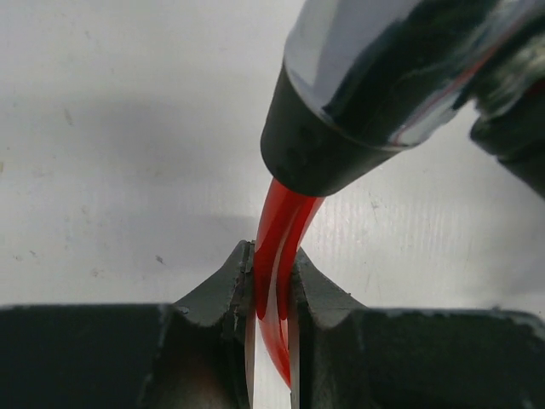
For the spot at <496, 186> and the spot at <452, 365>, which is farther from the camera?
the spot at <496, 186>
I want to know how far the spot at <31, 16> is from the camera. (Unit: millimeters)
around 171 millimetres
Tell me which of the spot at <40, 261> and the spot at <308, 150> is more distant from the lens.
the spot at <40, 261>
How far is the spot at <65, 267> from me, looking through this camera (millimeters)?
around 180 millimetres
Tell me how far into the scene the spot at <58, 255> sits, measured from the camera. (Unit: millimeters)
around 179 millimetres
Calculate the distance from the spot at <65, 267> to the spot at <496, 186>. (Unit: millimeters)
around 276 millimetres
Find the distance between the spot at <452, 365> and the spot at <308, 150>. (Unit: millimeters)
around 45 millimetres
How distant is the spot at <31, 16> from the spot at <58, 255> (millimeters)?
around 125 millimetres
